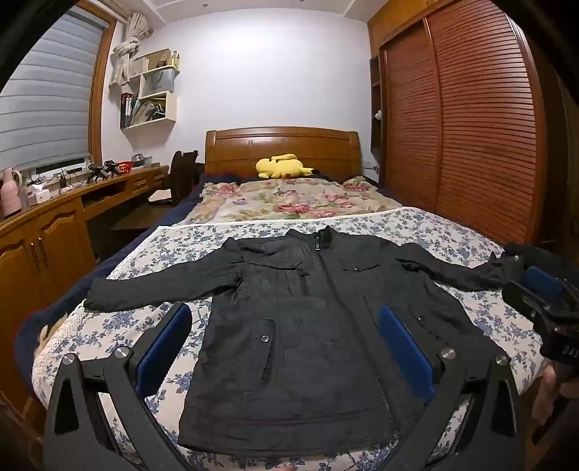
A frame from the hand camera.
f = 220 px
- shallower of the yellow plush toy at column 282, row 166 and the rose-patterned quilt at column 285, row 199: the rose-patterned quilt
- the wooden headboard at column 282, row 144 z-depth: 1.85 metres
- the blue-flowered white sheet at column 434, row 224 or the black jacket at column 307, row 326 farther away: the blue-flowered white sheet
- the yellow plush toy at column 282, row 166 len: 0.39 metres
